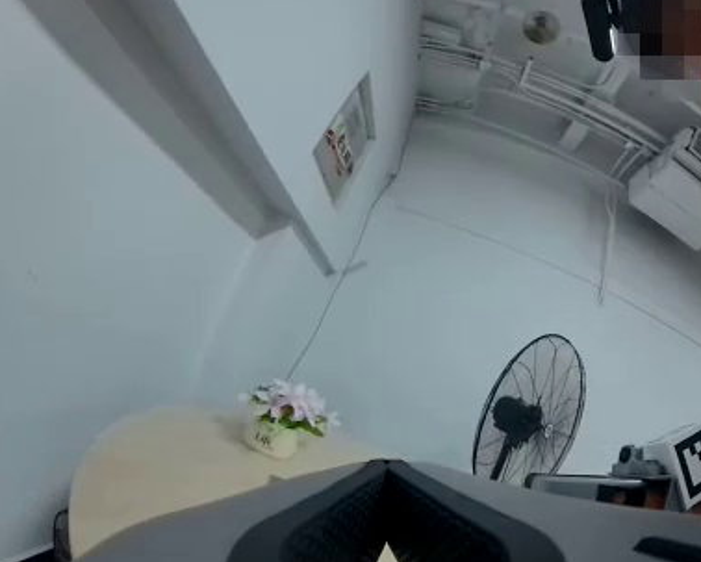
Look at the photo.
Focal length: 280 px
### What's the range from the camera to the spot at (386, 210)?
around 203.9 centimeters

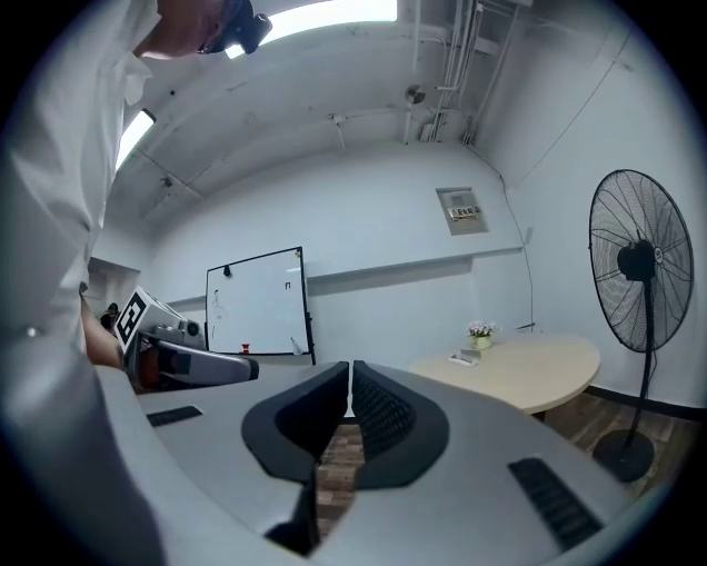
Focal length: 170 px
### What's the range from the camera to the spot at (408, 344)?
around 146.2 centimeters

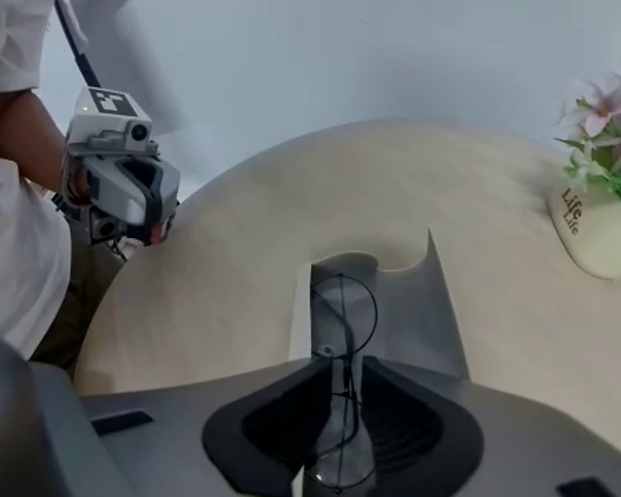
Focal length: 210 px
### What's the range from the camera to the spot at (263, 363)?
around 12.6 centimeters

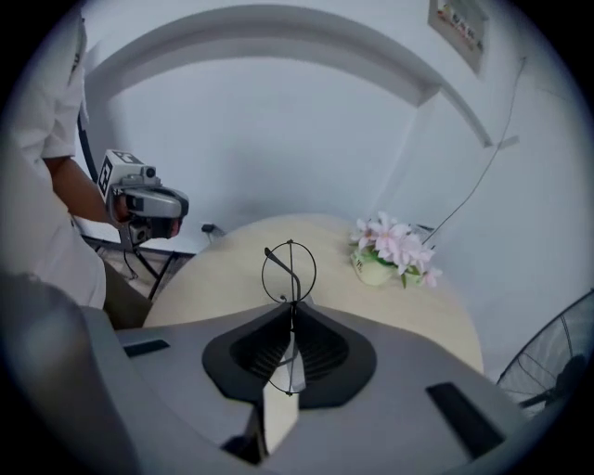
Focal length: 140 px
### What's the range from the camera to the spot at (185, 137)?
around 49.5 centimeters

